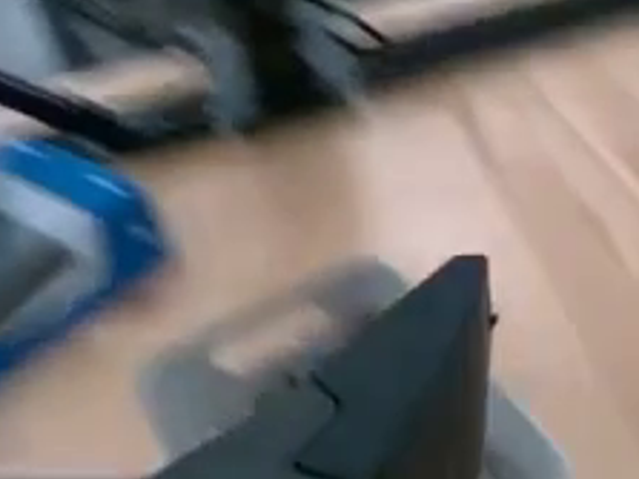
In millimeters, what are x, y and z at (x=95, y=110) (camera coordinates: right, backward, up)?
(-181, -833, 110)

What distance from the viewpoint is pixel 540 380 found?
0.504 m

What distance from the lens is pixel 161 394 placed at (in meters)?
0.476

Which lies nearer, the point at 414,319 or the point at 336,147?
the point at 414,319

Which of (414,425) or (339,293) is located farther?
(339,293)

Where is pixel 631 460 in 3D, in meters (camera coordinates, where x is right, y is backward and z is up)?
(0.153, -0.447, -0.109)

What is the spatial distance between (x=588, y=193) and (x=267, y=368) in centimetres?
25.7

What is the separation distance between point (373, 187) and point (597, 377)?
0.254 metres

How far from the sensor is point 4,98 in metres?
0.809

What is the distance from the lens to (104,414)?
22.81 inches

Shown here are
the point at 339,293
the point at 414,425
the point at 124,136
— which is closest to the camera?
the point at 414,425

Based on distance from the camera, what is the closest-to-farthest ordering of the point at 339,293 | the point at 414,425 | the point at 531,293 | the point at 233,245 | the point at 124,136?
the point at 414,425 < the point at 339,293 < the point at 531,293 < the point at 233,245 < the point at 124,136

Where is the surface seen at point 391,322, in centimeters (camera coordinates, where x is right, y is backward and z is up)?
(0.7, -9.1, -0.8)

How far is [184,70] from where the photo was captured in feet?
2.987

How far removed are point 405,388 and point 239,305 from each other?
21.84 inches

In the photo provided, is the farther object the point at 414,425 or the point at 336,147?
the point at 336,147

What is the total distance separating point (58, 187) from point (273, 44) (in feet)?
0.729

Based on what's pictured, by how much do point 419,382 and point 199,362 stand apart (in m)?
0.414

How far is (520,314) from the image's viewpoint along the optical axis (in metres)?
0.549

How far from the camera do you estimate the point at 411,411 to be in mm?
74

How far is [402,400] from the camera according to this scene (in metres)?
0.075

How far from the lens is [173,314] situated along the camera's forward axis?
2.094ft
